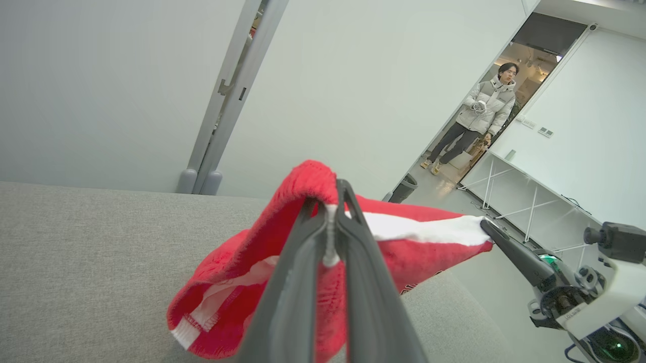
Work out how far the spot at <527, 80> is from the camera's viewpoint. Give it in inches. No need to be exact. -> It's 146 in away.
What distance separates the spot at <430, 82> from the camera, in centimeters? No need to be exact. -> 96 cm.
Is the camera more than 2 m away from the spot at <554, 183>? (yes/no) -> yes
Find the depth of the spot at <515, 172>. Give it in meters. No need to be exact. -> 3.83 m from the camera.
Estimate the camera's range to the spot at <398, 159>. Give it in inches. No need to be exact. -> Estimated at 47 in.
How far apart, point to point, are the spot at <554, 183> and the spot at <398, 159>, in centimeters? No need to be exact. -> Roughly 382 cm.
